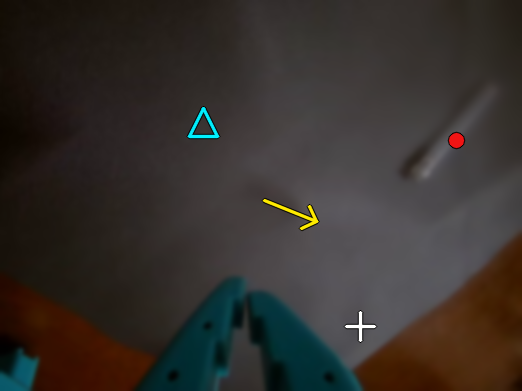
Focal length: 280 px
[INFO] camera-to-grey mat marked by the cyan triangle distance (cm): 15.3
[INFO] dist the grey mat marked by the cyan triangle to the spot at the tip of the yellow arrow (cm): 10.3
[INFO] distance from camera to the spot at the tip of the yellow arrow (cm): 19.8
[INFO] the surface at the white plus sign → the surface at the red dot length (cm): 17.3
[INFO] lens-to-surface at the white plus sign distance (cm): 26.2
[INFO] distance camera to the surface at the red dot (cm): 19.0
